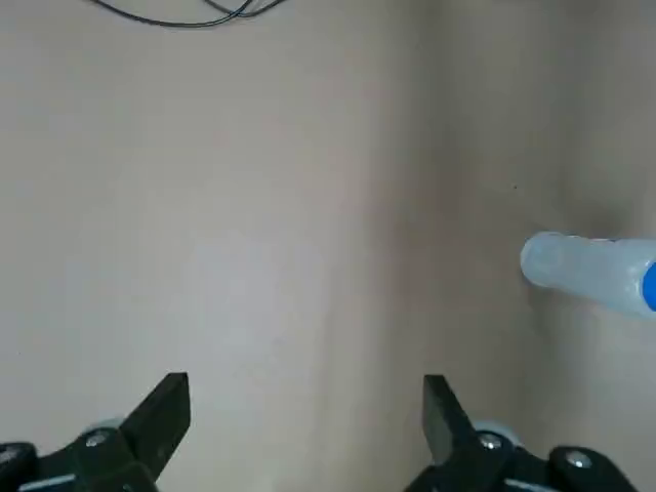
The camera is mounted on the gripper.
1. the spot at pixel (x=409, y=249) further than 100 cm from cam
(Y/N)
N
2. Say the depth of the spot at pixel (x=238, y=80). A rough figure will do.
59 cm
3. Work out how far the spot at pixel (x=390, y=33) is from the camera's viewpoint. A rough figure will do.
59 cm
